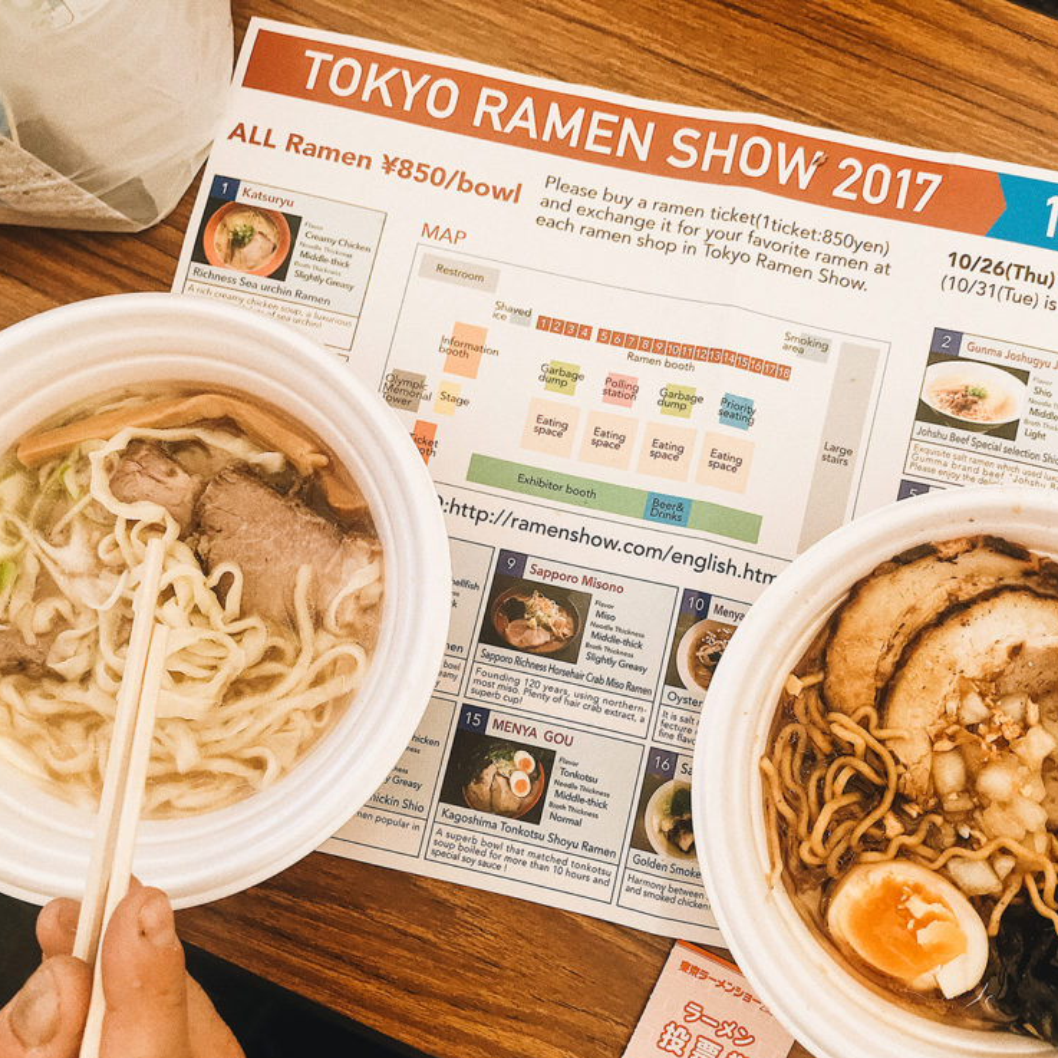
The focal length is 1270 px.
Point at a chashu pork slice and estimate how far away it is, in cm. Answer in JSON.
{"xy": [916, 607], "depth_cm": 33.0}
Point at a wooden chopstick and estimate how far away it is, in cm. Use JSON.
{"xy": [119, 755], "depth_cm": 29.1}
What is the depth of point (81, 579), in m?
0.345
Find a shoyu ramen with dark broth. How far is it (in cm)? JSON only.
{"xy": [985, 793], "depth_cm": 33.7}
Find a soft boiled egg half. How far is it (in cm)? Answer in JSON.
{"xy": [910, 926], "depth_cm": 33.0}
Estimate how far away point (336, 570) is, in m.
0.340
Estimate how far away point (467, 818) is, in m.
0.361
